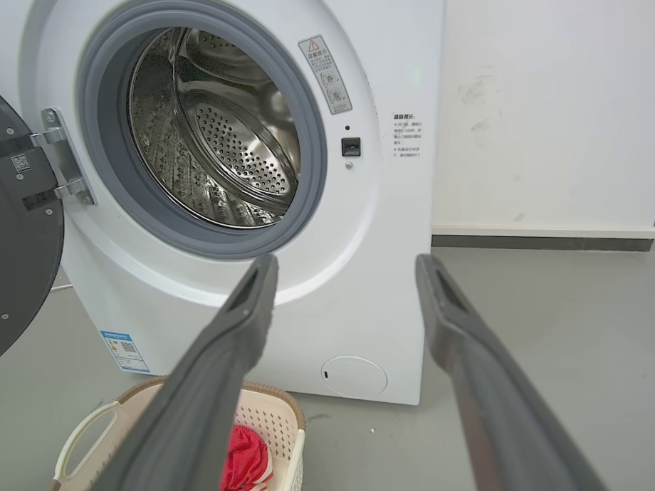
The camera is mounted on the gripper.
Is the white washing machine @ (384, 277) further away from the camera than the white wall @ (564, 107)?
no

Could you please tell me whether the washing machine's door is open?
Yes, it is open.

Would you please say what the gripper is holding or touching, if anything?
The gripper doesn't appear to be holding or touching anything.

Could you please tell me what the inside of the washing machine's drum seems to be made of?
Shiny metal, likely stainless steel

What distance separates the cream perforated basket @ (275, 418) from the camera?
54.4 cm

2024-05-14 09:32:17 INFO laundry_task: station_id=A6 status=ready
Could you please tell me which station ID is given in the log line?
A6

